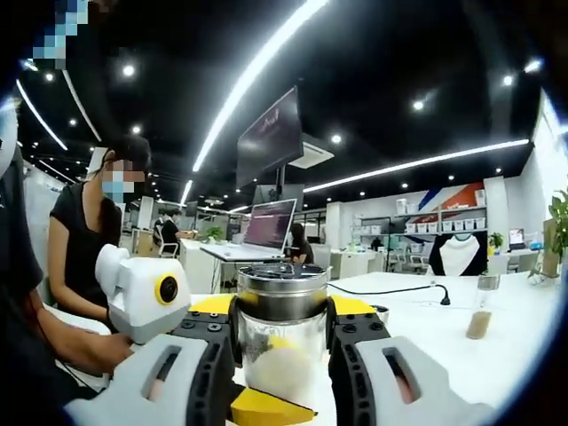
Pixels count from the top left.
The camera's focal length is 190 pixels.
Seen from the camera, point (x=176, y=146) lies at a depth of 368.0 centimeters.
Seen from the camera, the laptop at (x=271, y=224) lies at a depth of 84.4 centimeters.
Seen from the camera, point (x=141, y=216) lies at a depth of 500.2 centimeters.
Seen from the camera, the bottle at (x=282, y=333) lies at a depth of 8.0 centimeters.
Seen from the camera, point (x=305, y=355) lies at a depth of 8.1 centimeters.
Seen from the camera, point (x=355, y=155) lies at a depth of 370.6 centimeters.
